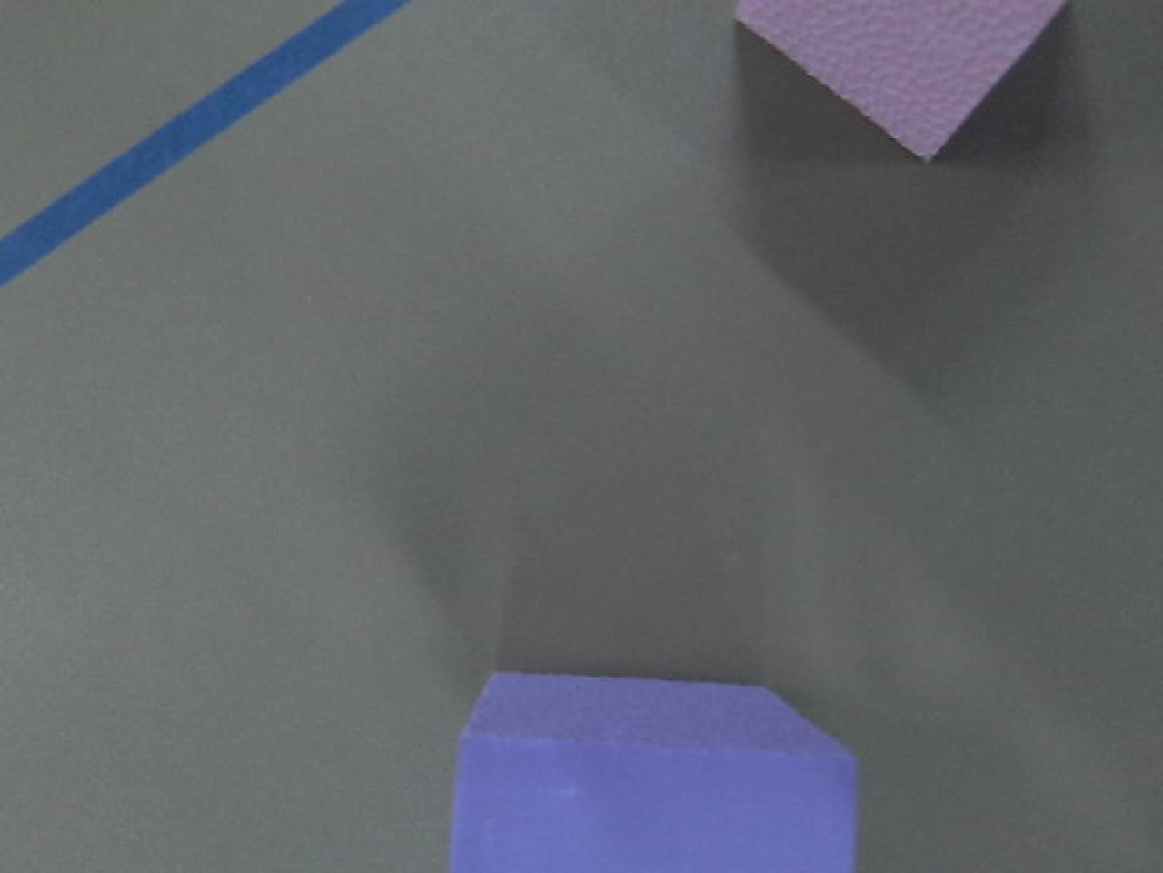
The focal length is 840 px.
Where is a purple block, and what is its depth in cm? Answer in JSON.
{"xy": [587, 773], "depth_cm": 12.8}
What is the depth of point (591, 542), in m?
0.20
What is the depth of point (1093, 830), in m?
0.19
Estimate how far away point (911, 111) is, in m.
0.20
